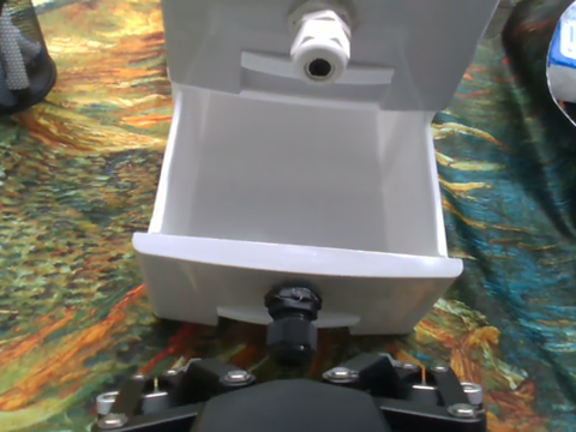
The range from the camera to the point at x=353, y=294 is 28.6 cm.
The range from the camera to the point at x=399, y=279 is 27.1 cm.
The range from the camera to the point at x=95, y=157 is 40.1 cm.
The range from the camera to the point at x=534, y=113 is 46.6 cm.
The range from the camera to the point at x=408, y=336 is 34.8 cm.
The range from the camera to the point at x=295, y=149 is 41.0 cm.
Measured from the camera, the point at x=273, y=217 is 38.0 cm away.
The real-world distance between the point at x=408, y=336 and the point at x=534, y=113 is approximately 24.4 cm.
